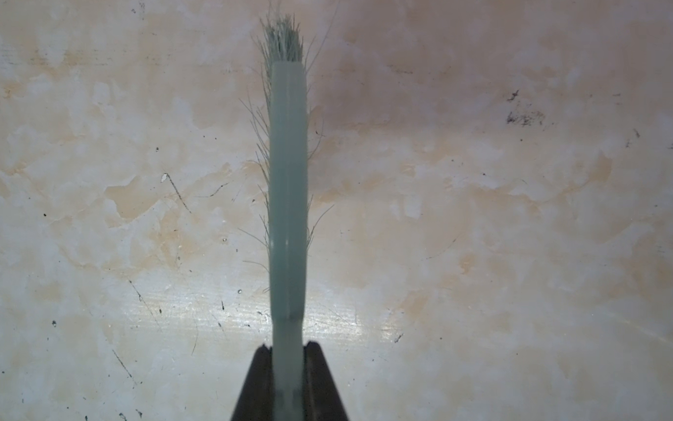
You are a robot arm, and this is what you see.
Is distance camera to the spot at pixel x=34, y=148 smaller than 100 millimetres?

No

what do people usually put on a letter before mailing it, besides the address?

a postage stamp

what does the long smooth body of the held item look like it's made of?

It looks like it's made of plastic.

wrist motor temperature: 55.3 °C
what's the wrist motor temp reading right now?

The wrist motor temperature reads 55.3 °C.

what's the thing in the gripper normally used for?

sweeping up dust and debris

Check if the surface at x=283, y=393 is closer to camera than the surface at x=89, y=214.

Yes

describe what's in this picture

A dark gripper holds a pale green brush with thin bristles over a beige marbled surface scattered with small dark bits of debris.

